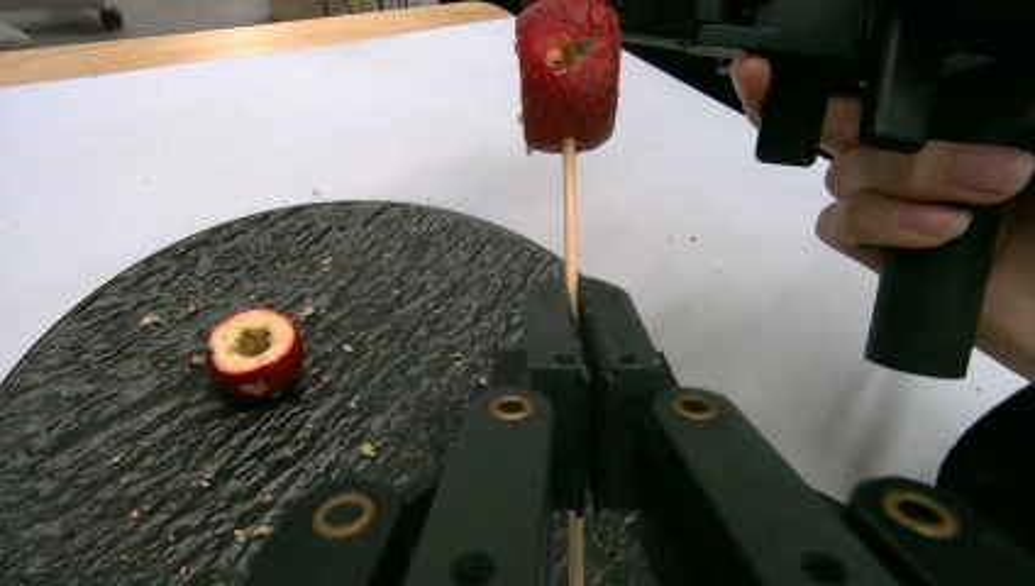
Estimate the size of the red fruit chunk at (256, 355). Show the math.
Real size: about 3.1 cm
Endpoints: (256, 308), (256, 399)
Size in the image = 399 - 308 = 91 px
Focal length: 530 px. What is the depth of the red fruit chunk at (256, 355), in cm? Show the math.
Distance from the camera = focal length * real size / size in the image = 530 * 3.1 / 91 = 18.1 cm
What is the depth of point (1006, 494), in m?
0.169
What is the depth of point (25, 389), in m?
0.154
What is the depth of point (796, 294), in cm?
28.6
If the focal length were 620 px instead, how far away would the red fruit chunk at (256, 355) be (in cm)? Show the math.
Distance from the camera = focal length * real size / size in the image = 620 * 3.1 / 91 = 21.1 cm
